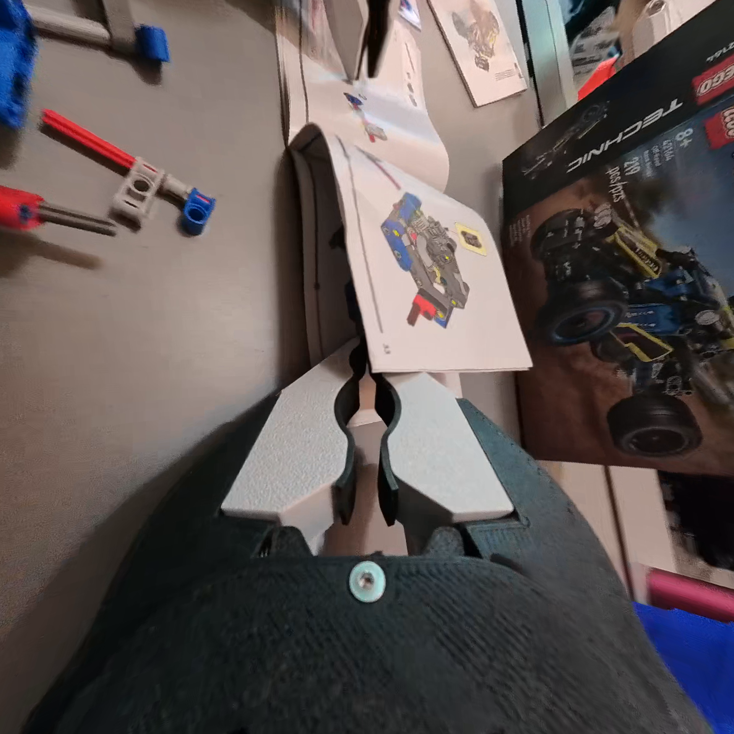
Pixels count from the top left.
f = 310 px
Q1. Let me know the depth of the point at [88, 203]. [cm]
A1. 9.8 cm from the camera.

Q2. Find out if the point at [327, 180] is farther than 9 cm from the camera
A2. Yep

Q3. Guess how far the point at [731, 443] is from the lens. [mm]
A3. Roughly 145 mm.

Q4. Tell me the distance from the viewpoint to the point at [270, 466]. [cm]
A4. About 7.3 cm.

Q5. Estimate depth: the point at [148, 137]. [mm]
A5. 112 mm from the camera.

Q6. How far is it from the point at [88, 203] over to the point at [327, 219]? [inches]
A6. Estimated: 3.4 in.

